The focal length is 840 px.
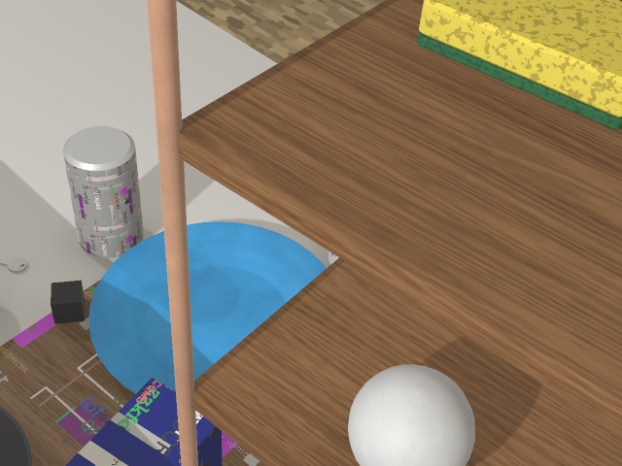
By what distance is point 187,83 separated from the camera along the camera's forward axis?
3.540ft

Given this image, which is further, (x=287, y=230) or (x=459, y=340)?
(x=287, y=230)

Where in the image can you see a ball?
(411, 419)

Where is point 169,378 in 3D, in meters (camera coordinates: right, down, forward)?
(-0.123, 0.127, 0.729)

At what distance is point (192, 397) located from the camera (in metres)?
0.489

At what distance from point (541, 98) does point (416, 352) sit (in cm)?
19.2

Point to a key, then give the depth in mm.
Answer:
(16, 264), 826 mm

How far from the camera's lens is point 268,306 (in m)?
0.804

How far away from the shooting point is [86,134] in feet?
2.598

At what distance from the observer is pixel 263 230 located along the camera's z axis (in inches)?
33.85

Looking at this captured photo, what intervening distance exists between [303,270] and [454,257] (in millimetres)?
520

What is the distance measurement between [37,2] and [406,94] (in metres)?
0.959

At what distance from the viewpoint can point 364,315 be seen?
1.773ft

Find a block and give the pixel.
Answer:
(67, 302)

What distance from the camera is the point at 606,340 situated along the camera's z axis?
0.946ft

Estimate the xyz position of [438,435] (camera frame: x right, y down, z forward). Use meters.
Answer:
(0.063, 0.099, 0.410)

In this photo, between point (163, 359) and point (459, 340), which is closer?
point (459, 340)

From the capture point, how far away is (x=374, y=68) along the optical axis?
403 millimetres

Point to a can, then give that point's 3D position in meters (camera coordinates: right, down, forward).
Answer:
(104, 190), at (-0.193, -0.039, 0.779)

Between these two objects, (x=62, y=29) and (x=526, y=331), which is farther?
(x=62, y=29)

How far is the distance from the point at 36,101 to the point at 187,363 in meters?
0.666
